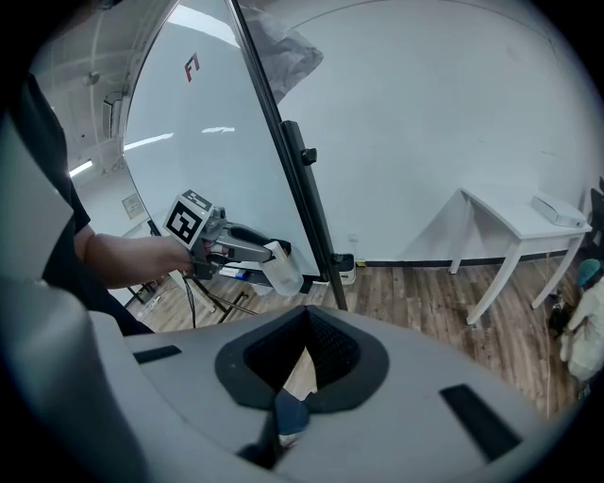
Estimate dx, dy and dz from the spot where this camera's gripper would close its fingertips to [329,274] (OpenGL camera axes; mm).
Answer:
(64, -30, -210)

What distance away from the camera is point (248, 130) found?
19.9 centimetres

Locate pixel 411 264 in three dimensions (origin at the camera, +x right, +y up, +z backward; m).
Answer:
(1.017, -0.247, -1.157)

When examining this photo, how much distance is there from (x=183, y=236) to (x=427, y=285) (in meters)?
1.546

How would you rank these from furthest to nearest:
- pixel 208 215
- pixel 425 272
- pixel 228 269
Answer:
pixel 425 272
pixel 228 269
pixel 208 215

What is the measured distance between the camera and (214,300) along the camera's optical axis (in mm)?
1199

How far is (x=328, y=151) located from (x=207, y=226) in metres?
0.983

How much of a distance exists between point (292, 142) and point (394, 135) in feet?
3.106

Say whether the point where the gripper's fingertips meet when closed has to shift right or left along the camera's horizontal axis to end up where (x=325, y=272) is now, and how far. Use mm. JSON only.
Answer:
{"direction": "right", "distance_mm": 54}

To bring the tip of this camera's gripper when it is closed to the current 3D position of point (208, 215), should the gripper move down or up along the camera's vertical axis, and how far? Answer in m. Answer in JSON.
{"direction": "up", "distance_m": 0.090}

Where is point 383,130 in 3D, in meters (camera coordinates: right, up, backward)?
(0.504, 0.691, -0.712)

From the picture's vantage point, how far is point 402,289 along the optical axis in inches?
41.66

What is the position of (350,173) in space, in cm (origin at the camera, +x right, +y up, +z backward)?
(33.1, 47.4, -95.1)

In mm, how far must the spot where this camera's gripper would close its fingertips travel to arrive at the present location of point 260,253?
161

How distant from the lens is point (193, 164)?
28.7 centimetres

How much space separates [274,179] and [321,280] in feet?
0.835

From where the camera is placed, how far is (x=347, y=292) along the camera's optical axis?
1222mm

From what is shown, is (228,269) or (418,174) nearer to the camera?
(228,269)

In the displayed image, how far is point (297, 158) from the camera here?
0.638 feet

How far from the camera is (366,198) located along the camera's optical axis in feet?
3.326

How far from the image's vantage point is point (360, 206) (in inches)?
41.91

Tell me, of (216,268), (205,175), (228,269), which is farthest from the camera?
(228,269)

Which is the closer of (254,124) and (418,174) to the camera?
(254,124)

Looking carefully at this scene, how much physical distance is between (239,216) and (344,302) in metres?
0.372

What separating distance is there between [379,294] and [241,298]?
1.493m

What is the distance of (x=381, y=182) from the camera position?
35.71 inches

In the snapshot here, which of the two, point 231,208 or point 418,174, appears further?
point 418,174
